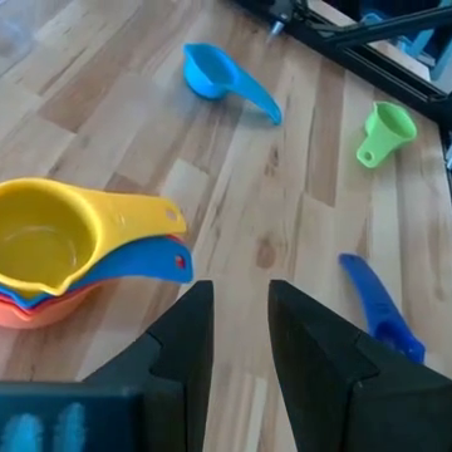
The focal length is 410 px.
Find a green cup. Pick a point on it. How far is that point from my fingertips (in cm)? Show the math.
Where the fingertips would meet: pixel (246, 301), depth ≈ 11.0 cm
Green cup: pixel (391, 129), depth ≈ 53.2 cm
Ahead = object depth - fingertip depth = 53.2 - 11.0 = 42.2 cm
Right of the fingertips ≈ 23.0 cm
Down from the fingertips ≈ -15.0 cm
Total distance = sqrt(ahead^2 + right^2 + down^2) = sqrt(42.2^2 + 23.0^2 + (-15.0)^2) = 50.3 cm
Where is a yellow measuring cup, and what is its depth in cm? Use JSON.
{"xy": [43, 226], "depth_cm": 26.2}
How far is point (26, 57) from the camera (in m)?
0.379
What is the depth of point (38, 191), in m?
0.247
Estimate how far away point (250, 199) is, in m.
0.400
